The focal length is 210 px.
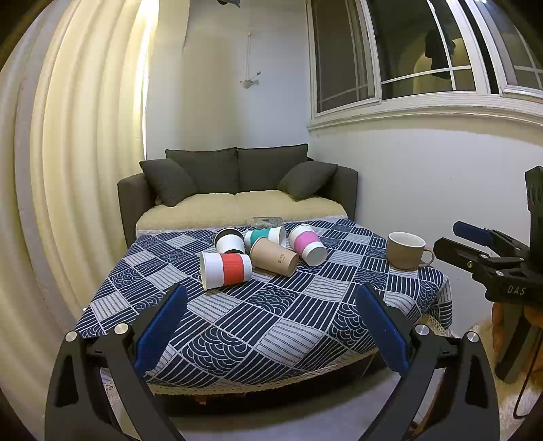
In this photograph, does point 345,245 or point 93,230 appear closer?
point 345,245

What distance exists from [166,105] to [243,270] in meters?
1.637

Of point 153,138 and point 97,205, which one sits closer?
point 97,205

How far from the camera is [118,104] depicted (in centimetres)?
95.5

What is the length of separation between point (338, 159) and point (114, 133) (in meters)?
1.532

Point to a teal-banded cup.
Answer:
(265, 234)

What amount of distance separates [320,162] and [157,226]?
39.08 inches

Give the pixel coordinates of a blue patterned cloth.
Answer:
(271, 315)

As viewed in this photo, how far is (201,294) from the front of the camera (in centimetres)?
36.7

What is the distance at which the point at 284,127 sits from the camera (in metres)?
1.603

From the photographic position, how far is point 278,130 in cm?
160.0

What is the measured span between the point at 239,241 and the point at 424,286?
0.428 metres

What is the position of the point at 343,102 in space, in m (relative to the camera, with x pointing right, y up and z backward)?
(0.468, 0.821, -1.153)

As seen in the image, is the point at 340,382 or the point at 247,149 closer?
the point at 340,382

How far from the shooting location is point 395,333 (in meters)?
0.068

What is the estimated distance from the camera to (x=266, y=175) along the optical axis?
1493 millimetres

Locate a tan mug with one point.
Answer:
(407,250)

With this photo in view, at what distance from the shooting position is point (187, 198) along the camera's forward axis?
1.222 metres

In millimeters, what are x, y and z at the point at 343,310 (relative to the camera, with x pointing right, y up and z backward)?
(116, -138, -311)

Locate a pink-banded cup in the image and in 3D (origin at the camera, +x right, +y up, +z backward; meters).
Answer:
[307,244], at (0.077, -0.040, -0.462)

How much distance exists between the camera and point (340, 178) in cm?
116.7

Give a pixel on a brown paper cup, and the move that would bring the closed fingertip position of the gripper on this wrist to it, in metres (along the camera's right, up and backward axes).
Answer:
[274, 260], offset (0.003, -0.032, -0.286)

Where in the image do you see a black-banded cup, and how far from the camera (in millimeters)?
(230, 242), 452 millimeters
